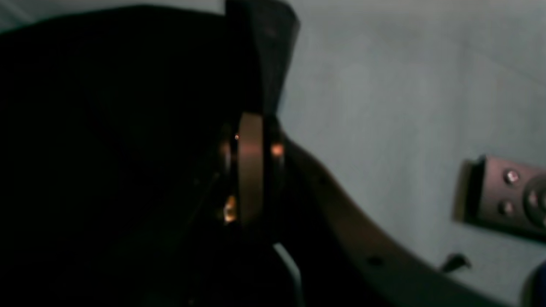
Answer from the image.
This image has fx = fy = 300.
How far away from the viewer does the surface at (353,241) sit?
about 2.5 in

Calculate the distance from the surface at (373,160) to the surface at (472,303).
about 5.6 in

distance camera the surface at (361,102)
about 7.4 in

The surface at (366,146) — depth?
about 7.4 in

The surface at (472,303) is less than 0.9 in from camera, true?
no

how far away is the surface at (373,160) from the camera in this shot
about 7.4 in

